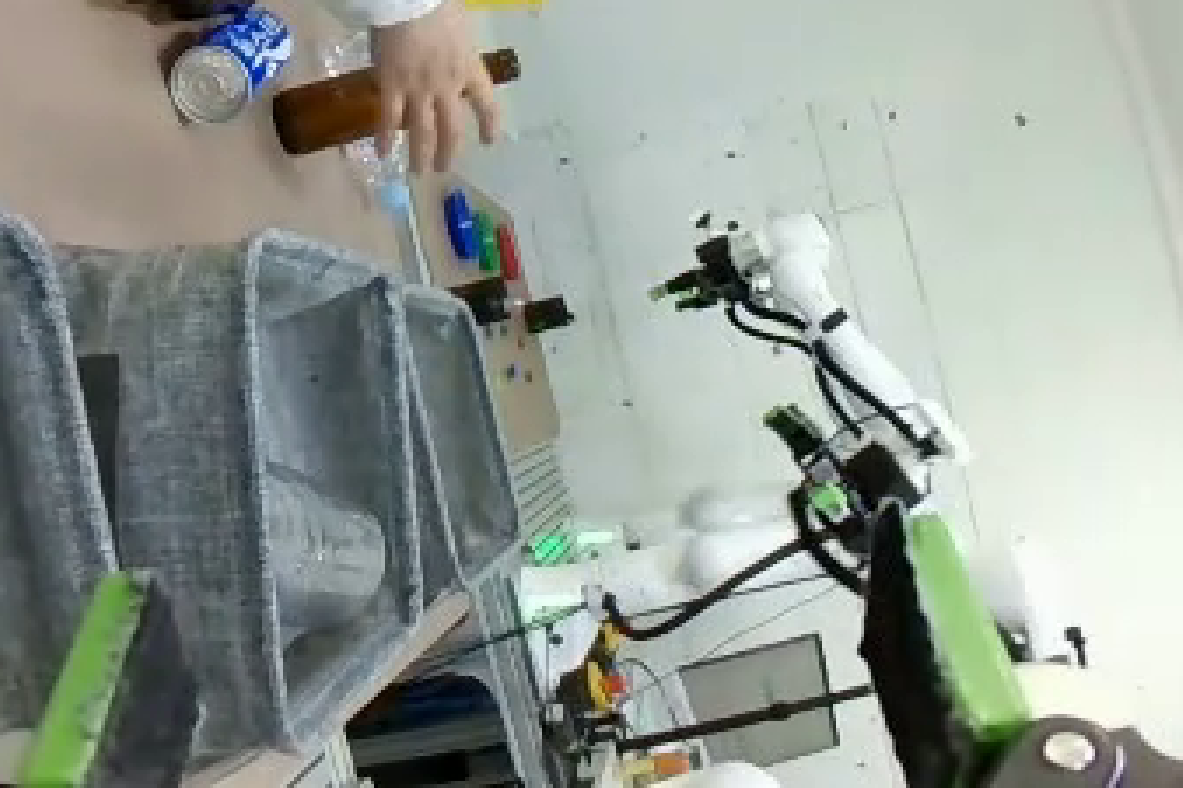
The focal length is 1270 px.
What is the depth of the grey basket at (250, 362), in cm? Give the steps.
Actual size: about 20.0 cm
Edge pixels: (225, 250), (281, 747)
Size in the image = sqrt((281 - 225)^2 + (747 - 250)^2) = 500 px
Distance = focal length * actual size / size in the image = 1270 * 20.0 / 500 = 50.8 cm
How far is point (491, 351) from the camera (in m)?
2.705
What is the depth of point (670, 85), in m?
4.071
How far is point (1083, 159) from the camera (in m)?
3.693
